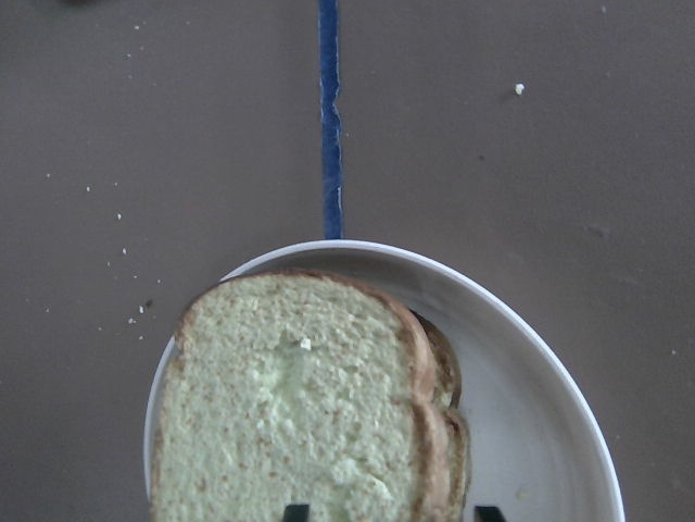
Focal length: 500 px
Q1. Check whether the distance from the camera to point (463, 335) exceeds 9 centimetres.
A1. yep

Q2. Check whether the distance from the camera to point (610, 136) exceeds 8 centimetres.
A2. yep

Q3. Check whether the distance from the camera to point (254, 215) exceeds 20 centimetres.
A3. yep

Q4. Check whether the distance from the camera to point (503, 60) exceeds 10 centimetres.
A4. yep

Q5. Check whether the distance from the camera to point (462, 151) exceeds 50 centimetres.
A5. nope

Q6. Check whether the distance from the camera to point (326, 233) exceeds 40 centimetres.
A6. nope

